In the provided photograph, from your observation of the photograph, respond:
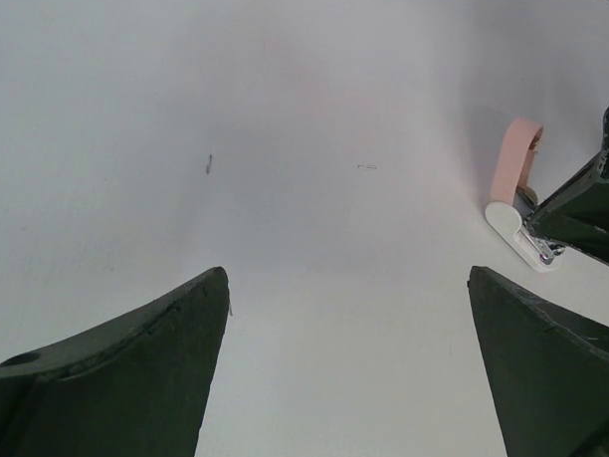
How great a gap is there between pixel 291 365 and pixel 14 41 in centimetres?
25.2

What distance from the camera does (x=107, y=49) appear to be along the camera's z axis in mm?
282

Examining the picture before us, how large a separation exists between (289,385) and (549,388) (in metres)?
0.177

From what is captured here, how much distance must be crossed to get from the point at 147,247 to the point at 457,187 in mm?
202

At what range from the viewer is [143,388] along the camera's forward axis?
93 mm

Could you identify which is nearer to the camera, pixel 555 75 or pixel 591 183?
pixel 591 183

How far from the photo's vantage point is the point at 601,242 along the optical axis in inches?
8.22

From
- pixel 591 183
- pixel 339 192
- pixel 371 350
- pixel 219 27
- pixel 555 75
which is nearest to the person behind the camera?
pixel 591 183

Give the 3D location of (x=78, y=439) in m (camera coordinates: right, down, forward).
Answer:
(-0.036, 0.034, 0.073)

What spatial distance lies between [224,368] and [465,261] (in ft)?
0.538

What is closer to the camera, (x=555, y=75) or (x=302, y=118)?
(x=302, y=118)

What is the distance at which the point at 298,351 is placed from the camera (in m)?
0.248

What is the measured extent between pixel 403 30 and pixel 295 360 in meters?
0.252

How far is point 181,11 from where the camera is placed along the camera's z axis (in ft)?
0.976

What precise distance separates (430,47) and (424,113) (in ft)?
0.193

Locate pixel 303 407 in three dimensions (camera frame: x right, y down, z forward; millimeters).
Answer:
(0, 100, 240)

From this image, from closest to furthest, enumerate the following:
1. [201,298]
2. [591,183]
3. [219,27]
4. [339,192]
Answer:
1. [201,298]
2. [591,183]
3. [339,192]
4. [219,27]

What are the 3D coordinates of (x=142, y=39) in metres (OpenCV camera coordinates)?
(-0.103, -0.121, 0.288)

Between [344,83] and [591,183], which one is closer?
[591,183]

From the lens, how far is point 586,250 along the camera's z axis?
0.713 feet

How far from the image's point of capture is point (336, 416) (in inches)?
9.48

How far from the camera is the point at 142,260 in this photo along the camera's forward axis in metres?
0.251

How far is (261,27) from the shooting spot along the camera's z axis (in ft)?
0.995
